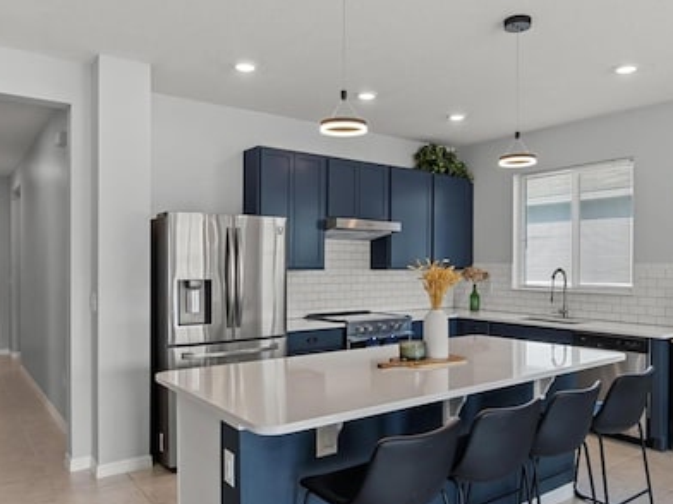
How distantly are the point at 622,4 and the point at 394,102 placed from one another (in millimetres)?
2121

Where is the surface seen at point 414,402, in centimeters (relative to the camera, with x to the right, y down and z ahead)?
(29, 56, 214)

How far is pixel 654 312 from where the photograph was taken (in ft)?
15.7

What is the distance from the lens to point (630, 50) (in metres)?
3.64

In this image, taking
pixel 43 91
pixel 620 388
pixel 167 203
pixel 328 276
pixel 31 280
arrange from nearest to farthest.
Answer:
pixel 620 388, pixel 43 91, pixel 167 203, pixel 328 276, pixel 31 280

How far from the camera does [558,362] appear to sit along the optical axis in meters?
2.85

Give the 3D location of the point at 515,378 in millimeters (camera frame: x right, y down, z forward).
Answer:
(790, 556, 2527)

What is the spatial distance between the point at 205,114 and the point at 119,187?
132 cm

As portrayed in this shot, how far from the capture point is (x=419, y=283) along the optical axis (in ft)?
21.1

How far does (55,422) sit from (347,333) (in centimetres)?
263

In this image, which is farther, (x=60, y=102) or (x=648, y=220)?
(x=648, y=220)

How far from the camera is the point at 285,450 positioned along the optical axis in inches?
87.0

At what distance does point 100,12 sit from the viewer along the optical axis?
3.25 m

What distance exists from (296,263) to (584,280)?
8.89 feet

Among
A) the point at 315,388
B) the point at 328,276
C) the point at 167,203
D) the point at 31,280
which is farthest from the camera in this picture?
the point at 31,280

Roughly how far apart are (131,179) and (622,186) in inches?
160

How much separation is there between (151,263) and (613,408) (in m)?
3.04

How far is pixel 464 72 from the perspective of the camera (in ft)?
13.5

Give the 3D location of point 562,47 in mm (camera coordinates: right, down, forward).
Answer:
(1383, -1249, 3591)

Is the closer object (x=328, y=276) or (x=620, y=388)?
(x=620, y=388)

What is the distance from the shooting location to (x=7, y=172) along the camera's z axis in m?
8.56

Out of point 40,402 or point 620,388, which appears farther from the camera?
point 40,402

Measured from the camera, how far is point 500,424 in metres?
2.18
